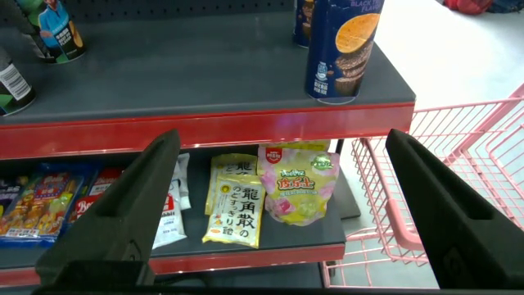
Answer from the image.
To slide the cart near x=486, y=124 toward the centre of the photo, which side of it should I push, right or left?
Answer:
right
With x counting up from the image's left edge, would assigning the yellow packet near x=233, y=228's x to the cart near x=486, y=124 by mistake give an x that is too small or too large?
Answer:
too small
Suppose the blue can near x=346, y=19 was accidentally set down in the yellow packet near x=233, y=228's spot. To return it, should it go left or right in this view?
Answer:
right
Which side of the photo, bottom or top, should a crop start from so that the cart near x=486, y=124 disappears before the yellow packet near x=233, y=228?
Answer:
top
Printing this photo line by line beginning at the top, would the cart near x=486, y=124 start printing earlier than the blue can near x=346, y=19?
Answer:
no
